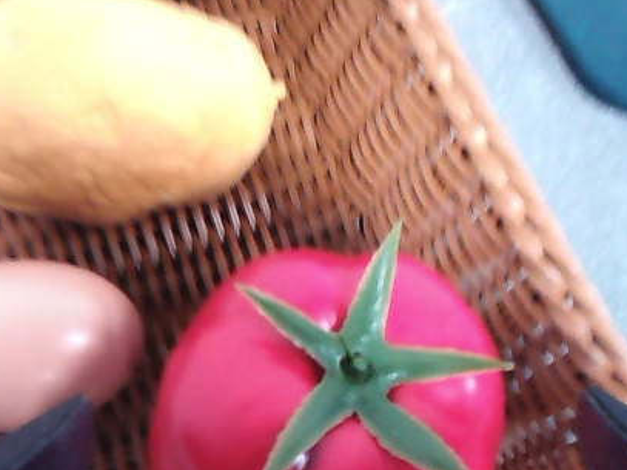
Question: what is distance of the spot at pixel x=519, y=79 to the camera
A rough figure will do.
Answer: 10 inches

Question: How far is the spot at pixel x=211, y=36 from where the picture was taken? A rough figure will do.
Answer: 8 inches

Question: Tell which is farther away: the egg or the spot at pixel x=527, y=117. Don't guess: give "skip" if it isn't shown.
Answer: the spot at pixel x=527, y=117

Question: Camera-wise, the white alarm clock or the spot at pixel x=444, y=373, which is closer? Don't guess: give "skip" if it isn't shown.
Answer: skip

